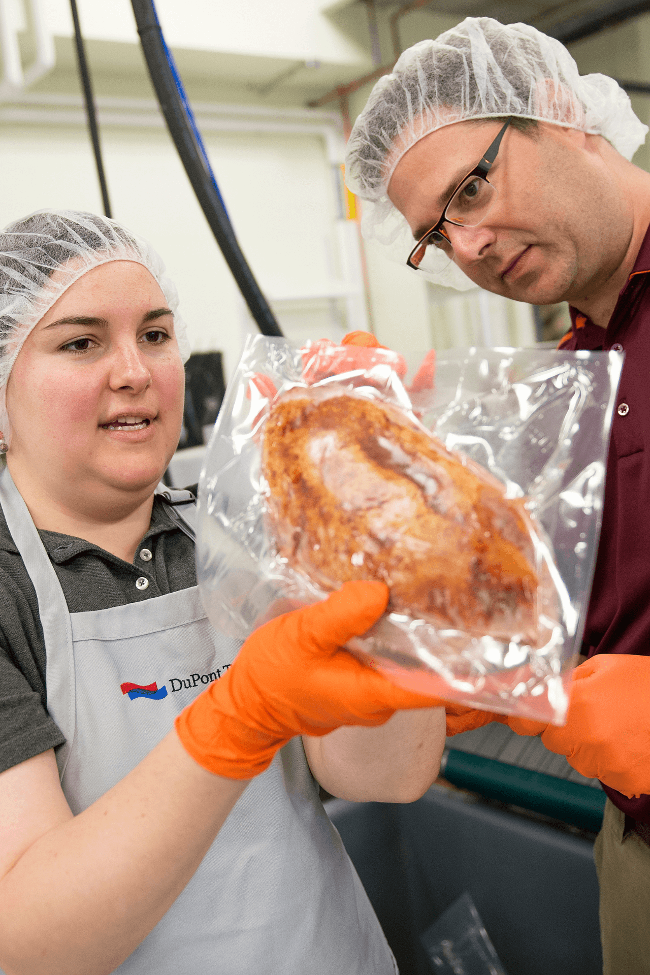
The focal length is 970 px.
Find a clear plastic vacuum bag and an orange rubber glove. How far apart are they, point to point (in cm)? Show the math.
Clear plastic vacuum bag: at (416, 509), depth ≈ 61.3 cm
Orange rubber glove: at (292, 685), depth ≈ 64.7 cm
Offset across the image ≈ 14.3 cm
Depth offset = 64.7 − 61.3 = 3.4 cm
Total distance = √(offset across the image² + depth offset²) = √(14.3² + 3.4²) = 14.7 cm
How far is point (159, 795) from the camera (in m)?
0.640
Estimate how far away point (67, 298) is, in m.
0.818
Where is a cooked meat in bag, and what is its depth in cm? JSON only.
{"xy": [397, 513], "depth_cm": 61.3}
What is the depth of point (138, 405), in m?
0.821
